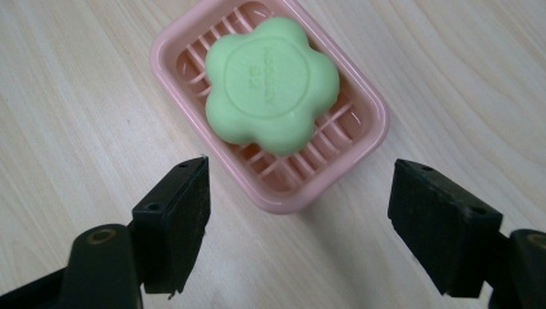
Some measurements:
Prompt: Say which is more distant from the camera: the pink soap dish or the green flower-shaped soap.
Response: the pink soap dish

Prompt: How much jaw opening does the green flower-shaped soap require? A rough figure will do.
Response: about 57 mm

